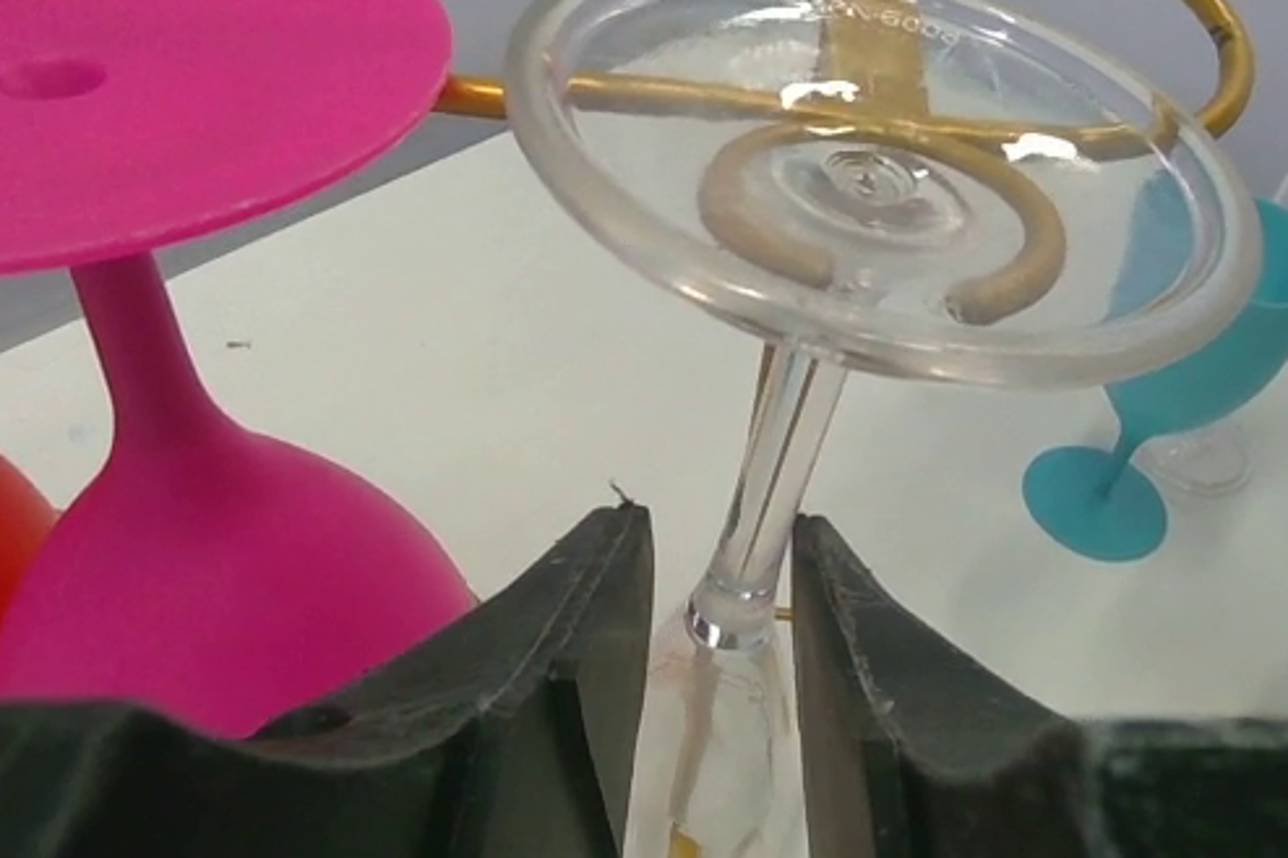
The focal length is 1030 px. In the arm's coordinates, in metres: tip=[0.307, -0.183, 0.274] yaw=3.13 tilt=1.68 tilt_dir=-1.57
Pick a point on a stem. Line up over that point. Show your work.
Stem: pixel (160, 405)
Where the gripper would land: (717, 525)
Offset right in the picture: about -0.066 m
Offset up in the picture: about -0.013 m (as if seen from straight overhead; perspective puts the point's pixel above the landing spot)
Picture right, in the arm's axes = (cos(yaw), sin(yaw)) = (cos(3.13), sin(3.13)) = (-1.000, 0.012)
Picture up, in the arm's axes = (-sin(yaw), cos(yaw)) = (-0.012, -1.000)
Move = offset right * picture right + offset up * picture up = -0.066 * (-1.000, 0.012) + (-0.013) * (-0.012, -1.000) = (0.066, 0.012) m
New position = tip + move = (0.307, -0.183) + (0.066, 0.012) = (0.373, -0.171) m
Distance to move = sqrt(0.066^2 + 0.012^2) = 0.067 m
Already lined up (within 0.02 m)? 0.067 >= 0.02, so no
